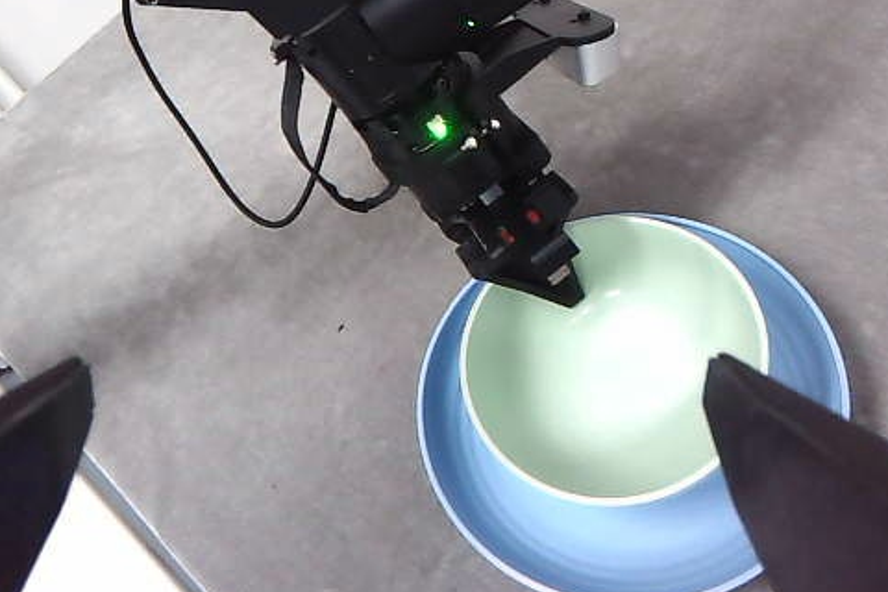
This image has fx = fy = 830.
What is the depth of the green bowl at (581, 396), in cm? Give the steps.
True size ≈ 13.5 cm
Edge pixels: (542, 485), (678, 228)
Apparent size = sqrt((678 - 542)^2 + (485 - 228)^2) = 291 px
Distance = focal length * true size / apparent size = 830 * 13.5 / 291 = 38.5 cm
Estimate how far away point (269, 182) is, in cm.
60.9
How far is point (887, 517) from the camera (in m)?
0.082
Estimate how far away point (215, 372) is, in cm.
51.6
